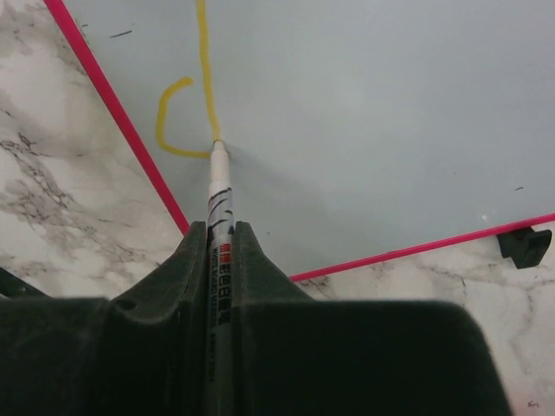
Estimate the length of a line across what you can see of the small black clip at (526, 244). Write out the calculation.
True size ≈ 2.4 cm
Endpoints: (522, 228), (532, 265)
Size in pixels = sqrt((532 - 522)^2 + (265 - 228)^2) = 38 px
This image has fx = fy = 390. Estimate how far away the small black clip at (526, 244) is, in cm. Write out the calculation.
Distance from the camera = focal length * true size / size in pixels = 390 * 2.4 / 38 = 24.6 cm
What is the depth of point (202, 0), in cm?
14.2
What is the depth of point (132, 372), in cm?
5.2
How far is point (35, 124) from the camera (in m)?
0.303
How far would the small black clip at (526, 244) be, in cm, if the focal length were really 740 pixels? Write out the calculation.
Distance from the camera = focal length * true size / size in pixels = 740 * 2.4 / 38 = 46.7 cm
